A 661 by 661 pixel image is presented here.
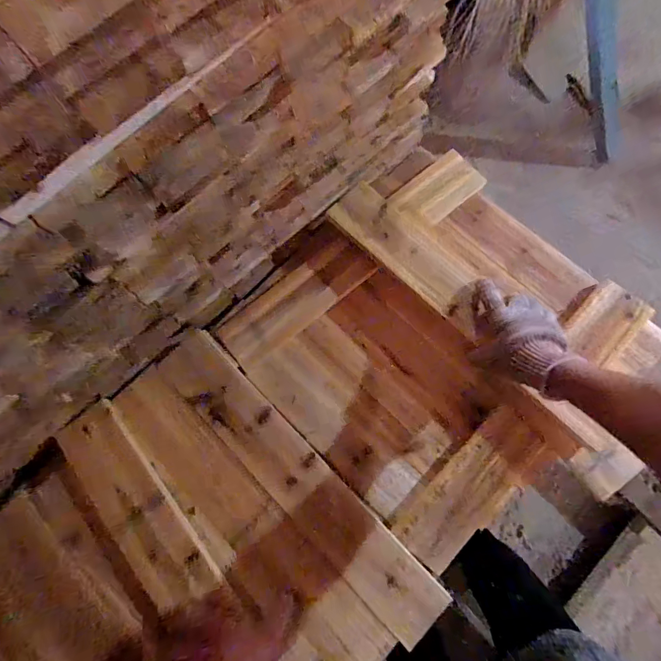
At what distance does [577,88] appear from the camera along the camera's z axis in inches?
55.39

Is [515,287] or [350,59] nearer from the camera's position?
[350,59]

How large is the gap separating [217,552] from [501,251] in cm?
63.2

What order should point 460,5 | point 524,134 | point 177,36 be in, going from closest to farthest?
point 177,36 → point 460,5 → point 524,134

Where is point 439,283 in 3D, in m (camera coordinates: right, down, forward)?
(0.162, -0.069, 0.587)

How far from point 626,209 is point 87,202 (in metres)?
1.73

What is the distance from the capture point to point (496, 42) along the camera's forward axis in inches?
47.07

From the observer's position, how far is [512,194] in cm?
144.9

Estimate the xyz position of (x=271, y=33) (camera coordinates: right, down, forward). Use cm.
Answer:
(-4.9, -24.9, 33.2)

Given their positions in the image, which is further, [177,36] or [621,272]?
[621,272]

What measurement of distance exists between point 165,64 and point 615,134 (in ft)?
4.87

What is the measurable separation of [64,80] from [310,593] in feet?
1.95

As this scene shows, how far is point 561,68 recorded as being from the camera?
1.45m

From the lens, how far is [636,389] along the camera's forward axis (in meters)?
0.37

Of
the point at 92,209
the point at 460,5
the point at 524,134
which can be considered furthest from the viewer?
the point at 524,134

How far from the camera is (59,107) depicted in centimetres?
27.1

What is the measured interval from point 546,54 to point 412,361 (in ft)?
4.92

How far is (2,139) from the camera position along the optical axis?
261mm

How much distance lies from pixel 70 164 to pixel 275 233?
0.30 metres

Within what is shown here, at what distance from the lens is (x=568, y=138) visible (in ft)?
4.31

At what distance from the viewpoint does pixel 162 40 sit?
284 millimetres

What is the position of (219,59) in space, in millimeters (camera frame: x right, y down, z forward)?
(-91, -221, 323)

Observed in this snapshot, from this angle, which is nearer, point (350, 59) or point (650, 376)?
point (350, 59)
